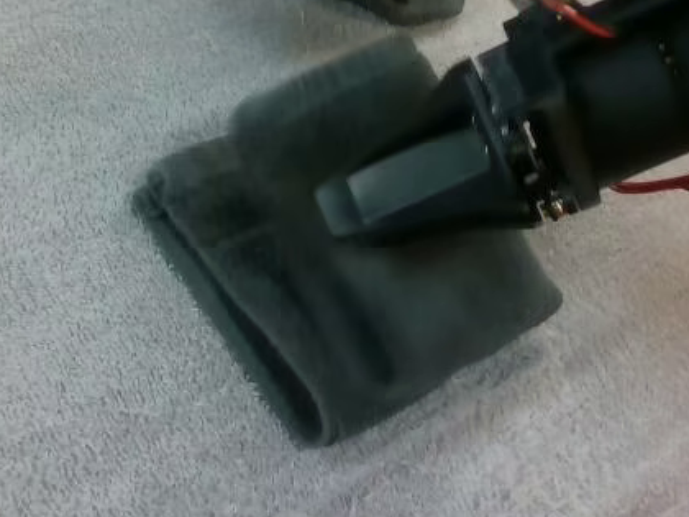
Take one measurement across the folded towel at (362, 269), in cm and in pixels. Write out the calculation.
Real span: about 13.9 cm
Edge pixels: (256, 96), (435, 388)
Span in pixels = sqrt((435 - 256)^2 + (388 - 96)^2) = 342 px
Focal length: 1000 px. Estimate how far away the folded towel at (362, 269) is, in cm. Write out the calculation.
Depth = focal length * real span / span in pixels = 1000 * 13.9 / 342 = 40.6 cm
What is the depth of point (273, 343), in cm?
37.4
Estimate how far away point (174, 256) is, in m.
0.385
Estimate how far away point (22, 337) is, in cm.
34.5
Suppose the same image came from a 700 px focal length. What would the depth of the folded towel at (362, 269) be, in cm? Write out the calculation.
Depth = focal length * real span / span in pixels = 700 * 13.9 / 342 = 28.5 cm
